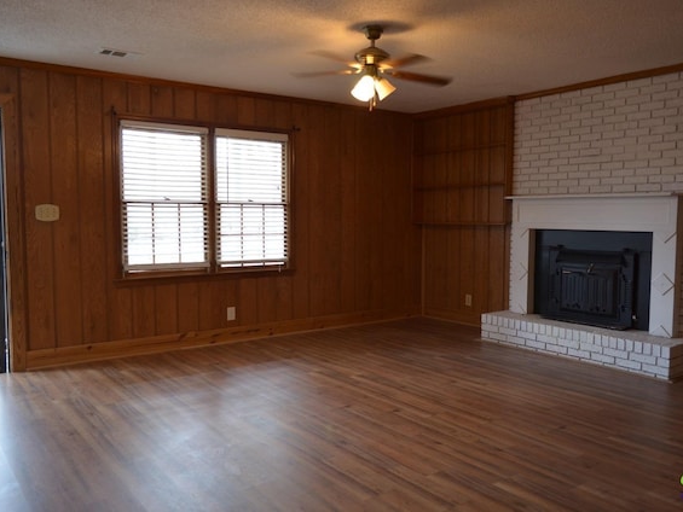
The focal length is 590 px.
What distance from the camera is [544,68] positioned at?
4847mm

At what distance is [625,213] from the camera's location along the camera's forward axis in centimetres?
505

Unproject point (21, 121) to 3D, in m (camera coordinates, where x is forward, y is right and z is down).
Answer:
(4.66, -2.52, -1.06)

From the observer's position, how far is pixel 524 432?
343 centimetres

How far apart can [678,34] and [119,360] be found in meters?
4.93

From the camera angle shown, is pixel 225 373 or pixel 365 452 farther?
pixel 225 373

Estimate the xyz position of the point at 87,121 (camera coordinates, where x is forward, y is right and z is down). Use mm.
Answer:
(4964, -2134, -1133)

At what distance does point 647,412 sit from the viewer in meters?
3.78

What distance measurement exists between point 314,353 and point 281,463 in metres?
2.38

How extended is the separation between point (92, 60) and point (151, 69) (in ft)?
1.53

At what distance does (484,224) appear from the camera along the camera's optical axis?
639 cm

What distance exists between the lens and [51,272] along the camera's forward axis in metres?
4.85

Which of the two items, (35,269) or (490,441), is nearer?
(490,441)

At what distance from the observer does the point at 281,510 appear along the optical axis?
2.54 metres

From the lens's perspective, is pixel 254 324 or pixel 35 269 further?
pixel 254 324

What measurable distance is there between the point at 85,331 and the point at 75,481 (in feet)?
8.03

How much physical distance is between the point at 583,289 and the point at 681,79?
191 centimetres

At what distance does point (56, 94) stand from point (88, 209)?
96 cm

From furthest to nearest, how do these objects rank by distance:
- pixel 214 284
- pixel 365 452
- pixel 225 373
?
pixel 214 284
pixel 225 373
pixel 365 452

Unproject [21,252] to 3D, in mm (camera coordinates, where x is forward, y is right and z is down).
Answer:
(4697, -2546, -24)

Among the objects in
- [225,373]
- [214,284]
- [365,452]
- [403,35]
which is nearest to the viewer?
[365,452]

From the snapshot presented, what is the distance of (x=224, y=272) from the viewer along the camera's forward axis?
577 cm

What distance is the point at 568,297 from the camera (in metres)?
5.49
